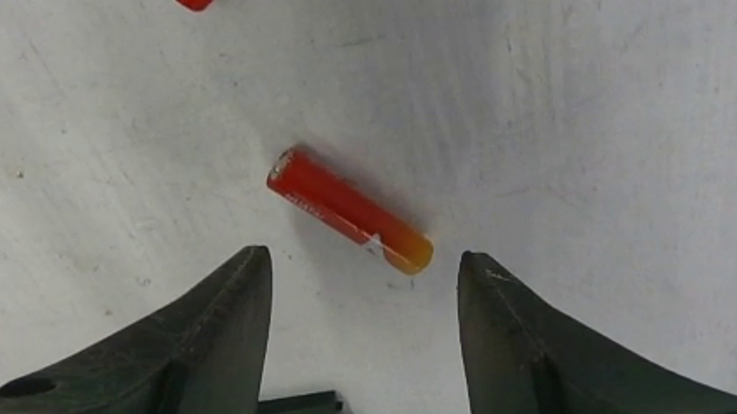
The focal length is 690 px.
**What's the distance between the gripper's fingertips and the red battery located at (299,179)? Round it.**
1 inch

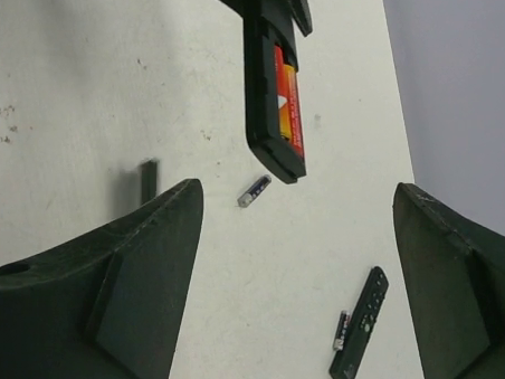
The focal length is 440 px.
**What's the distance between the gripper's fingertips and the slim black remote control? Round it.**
16 inches

